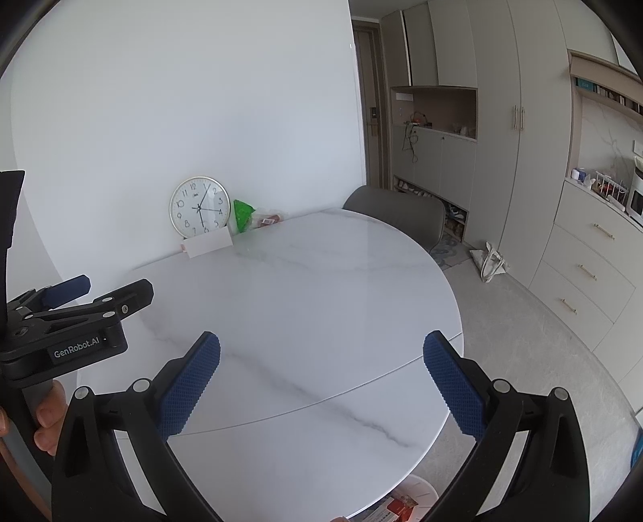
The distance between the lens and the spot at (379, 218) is 102.0 centimetres.
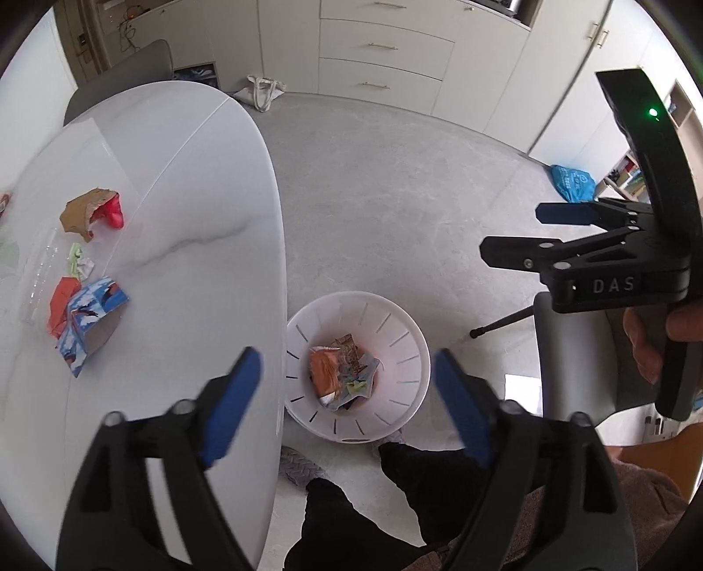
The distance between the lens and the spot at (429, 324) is 100.5 centimetres.
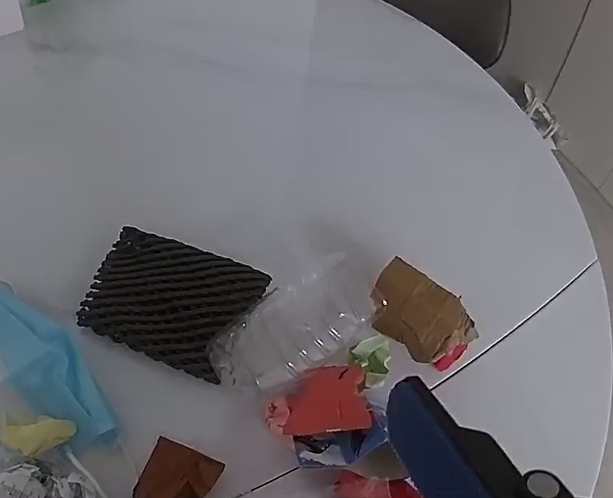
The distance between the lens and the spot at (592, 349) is 43.1 centimetres.
